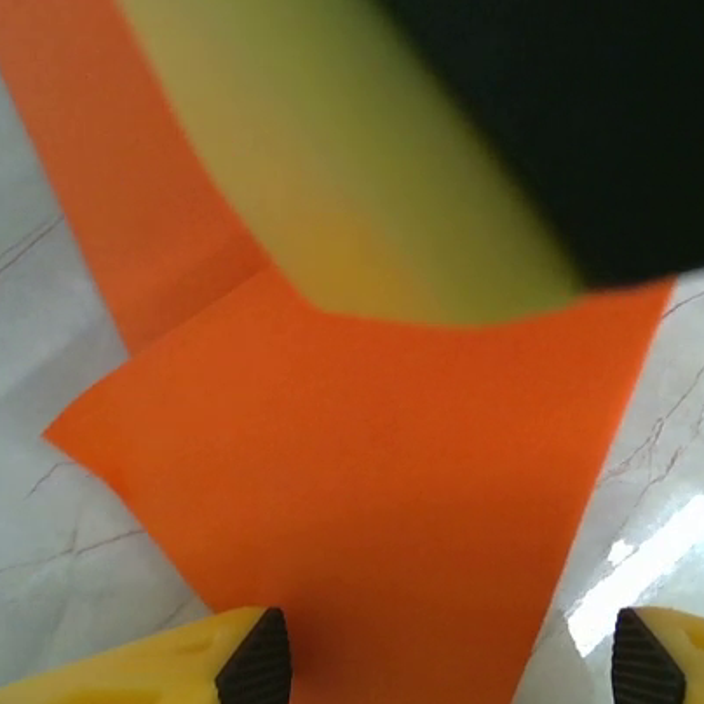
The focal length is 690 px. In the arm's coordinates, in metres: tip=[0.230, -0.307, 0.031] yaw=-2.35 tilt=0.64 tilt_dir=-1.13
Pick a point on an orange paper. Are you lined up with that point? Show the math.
Orange paper: at (368, 485)
Where the gripper would land if lowered straight down: (426, 620)
Gap right in the picture ~ -0.010 m
Gap up in the picture ~ 0.021 m
Picture right, in the arm's axes = (cos(yaw), sin(yaw)) = (cos(-2.35), sin(-2.35)) = (-0.703, -0.711)
Picture up, in the arm's axes = (-sin(yaw), cos(yaw)) = (0.711, -0.703)
Move = gap right * picture right + gap up * picture up = -0.010 * (-0.703, -0.711) + 0.021 * (0.711, -0.703) = (0.022, -0.008) m
Goal = tip + move = (0.230, -0.307) + (0.022, -0.008) = (0.252, -0.315) m
Length of the move = sqrt(0.022**2 + (-0.008)**2) = 0.023 m
Lined up (within 0.02 m)? 0.023 >= 0.02, so no
